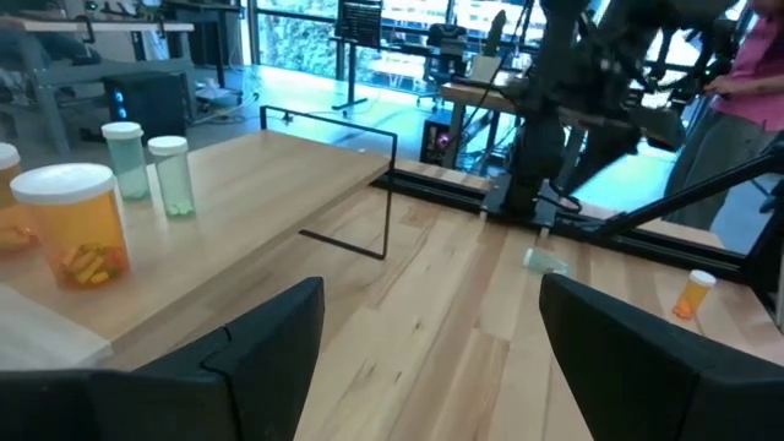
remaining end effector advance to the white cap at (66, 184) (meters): 0.11
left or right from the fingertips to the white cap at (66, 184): left
